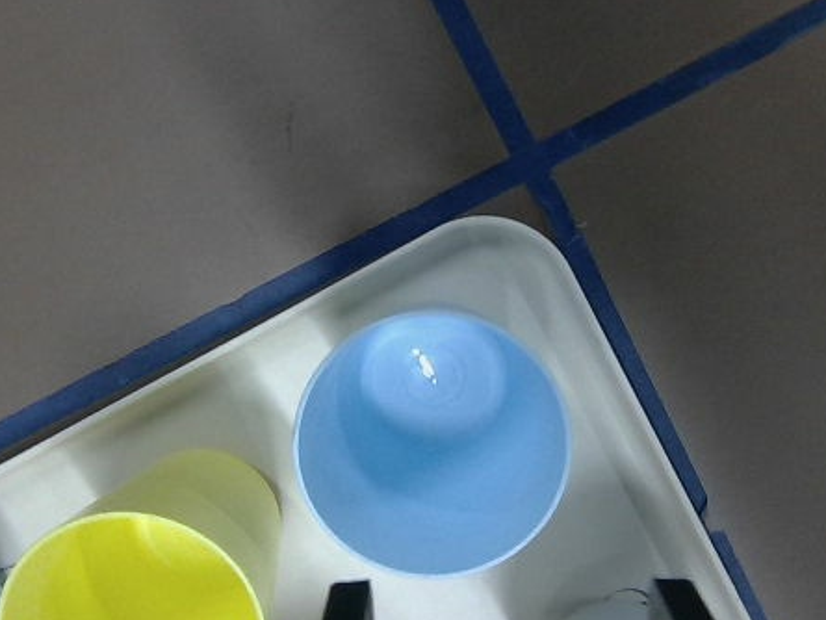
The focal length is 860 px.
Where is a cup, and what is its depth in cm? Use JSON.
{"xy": [130, 617], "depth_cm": 28.6}
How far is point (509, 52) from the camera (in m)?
0.295
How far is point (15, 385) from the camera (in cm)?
31.0
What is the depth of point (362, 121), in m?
0.297
